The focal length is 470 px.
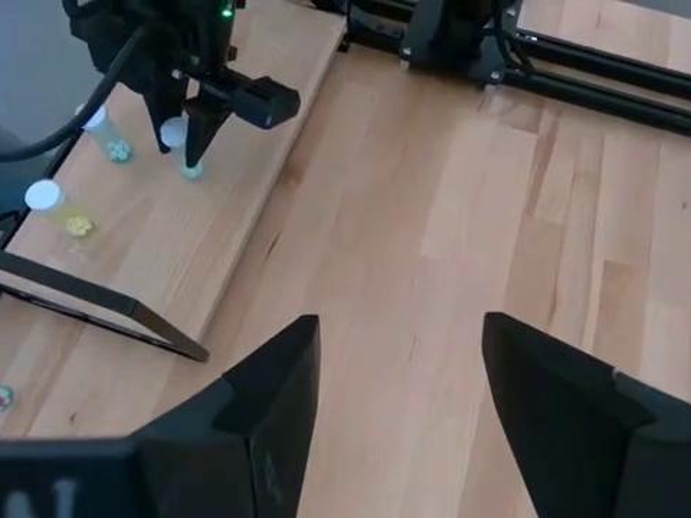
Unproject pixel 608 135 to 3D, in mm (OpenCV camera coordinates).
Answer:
(310, -145, 535)

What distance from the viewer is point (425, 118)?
542mm

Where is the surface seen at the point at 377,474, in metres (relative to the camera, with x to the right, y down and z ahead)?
(0.029, 0.188, 0.408)

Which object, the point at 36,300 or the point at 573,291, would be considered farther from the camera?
the point at 573,291

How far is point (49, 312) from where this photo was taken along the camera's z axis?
45.7 cm

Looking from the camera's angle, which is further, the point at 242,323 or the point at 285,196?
the point at 285,196

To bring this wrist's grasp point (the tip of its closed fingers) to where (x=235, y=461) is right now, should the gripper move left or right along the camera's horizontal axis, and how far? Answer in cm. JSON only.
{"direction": "left", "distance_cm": 2.7}

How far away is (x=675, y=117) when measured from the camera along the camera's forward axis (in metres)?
0.527

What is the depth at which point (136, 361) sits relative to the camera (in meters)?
0.441

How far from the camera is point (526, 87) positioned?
0.554 meters

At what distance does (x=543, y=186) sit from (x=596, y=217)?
0.066m

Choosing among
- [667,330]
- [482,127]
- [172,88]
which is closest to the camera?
[172,88]

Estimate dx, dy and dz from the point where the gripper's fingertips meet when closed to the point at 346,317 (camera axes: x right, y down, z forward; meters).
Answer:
(-0.014, 0.039, 0.349)

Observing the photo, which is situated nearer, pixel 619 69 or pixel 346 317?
pixel 346 317

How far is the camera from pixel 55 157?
0.507 m

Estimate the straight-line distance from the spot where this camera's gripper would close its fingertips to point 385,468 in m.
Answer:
0.344

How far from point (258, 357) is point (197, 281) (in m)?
0.359

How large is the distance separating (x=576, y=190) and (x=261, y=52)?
0.382 meters

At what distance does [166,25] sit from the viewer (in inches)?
12.44

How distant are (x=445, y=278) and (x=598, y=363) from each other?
1.305ft

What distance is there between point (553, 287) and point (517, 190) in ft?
0.374

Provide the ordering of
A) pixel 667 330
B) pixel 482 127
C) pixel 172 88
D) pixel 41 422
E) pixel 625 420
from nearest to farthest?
pixel 625 420 → pixel 172 88 → pixel 41 422 → pixel 667 330 → pixel 482 127

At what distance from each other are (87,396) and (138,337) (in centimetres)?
6.8

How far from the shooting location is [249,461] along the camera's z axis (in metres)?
0.057

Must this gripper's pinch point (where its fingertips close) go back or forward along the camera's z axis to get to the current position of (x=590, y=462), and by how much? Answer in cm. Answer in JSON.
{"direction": "back", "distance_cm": 4.1}

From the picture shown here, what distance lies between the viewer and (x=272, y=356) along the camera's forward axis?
0.082 m

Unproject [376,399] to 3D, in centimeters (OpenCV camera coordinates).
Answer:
(2.9, 12.9, 43.0)
